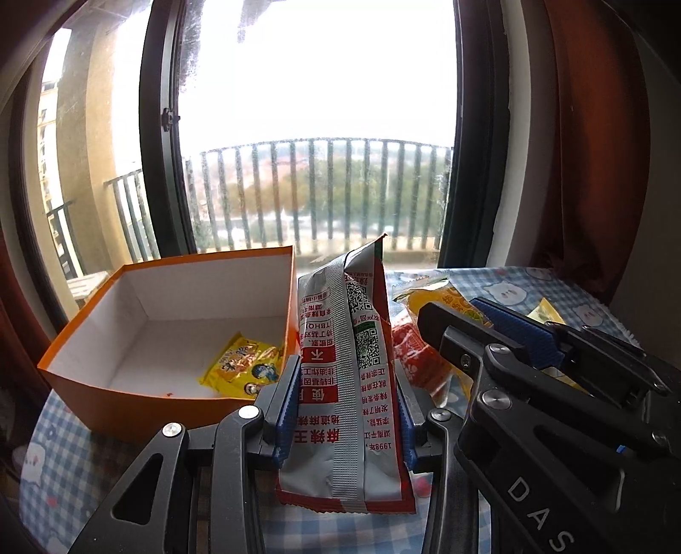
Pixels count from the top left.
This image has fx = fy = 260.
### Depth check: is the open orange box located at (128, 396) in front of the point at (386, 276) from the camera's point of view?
yes

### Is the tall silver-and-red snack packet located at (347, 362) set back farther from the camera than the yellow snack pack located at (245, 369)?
no

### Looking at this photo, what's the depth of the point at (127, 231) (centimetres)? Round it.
about 169 cm

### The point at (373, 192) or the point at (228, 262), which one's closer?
the point at (228, 262)

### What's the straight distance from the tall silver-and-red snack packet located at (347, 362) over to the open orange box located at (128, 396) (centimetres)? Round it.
about 16 cm

